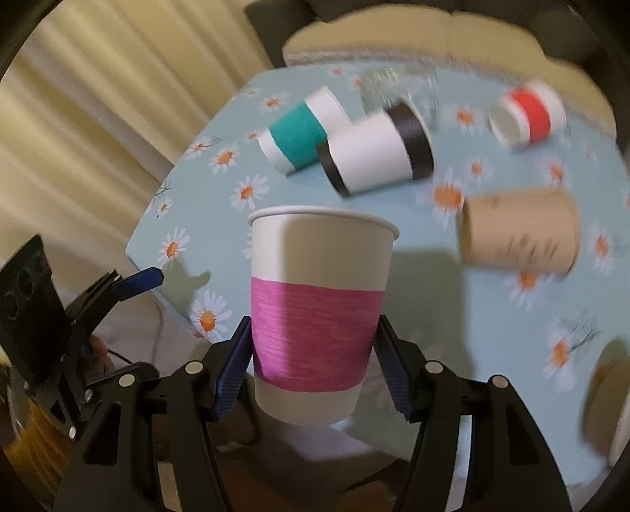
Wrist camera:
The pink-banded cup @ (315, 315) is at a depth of 86 millimetres.
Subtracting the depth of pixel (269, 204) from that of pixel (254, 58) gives 528 millimetres.
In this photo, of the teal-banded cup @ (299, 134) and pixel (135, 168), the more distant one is pixel (135, 168).
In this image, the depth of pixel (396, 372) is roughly 81 millimetres.
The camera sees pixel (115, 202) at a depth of 595 millimetres.
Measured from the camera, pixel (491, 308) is 146 millimetres away.
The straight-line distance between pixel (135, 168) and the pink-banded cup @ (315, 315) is 855 millimetres.
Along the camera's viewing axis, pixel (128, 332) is 715 millimetres out.
